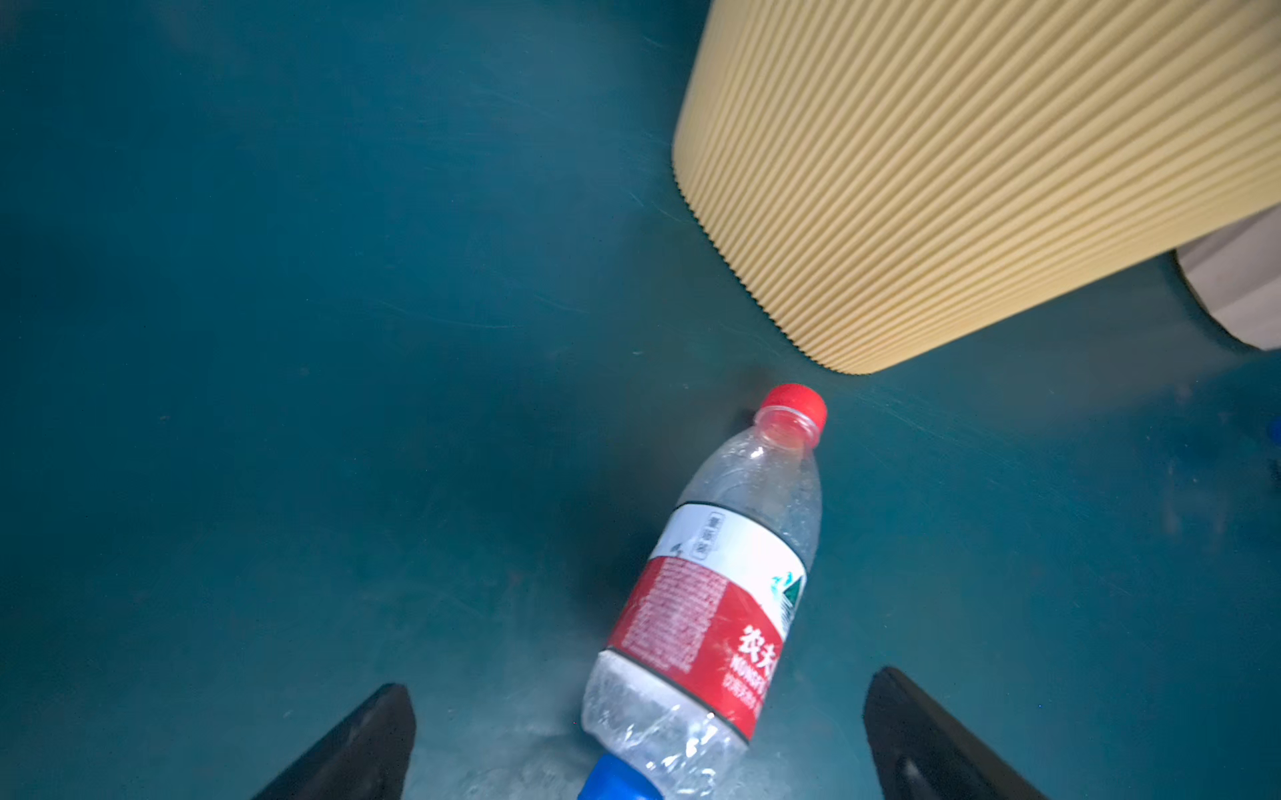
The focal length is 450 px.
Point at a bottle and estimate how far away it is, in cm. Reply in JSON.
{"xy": [682, 673], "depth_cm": 14.8}
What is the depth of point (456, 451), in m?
0.21
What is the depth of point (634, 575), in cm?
21.9
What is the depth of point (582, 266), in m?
0.25
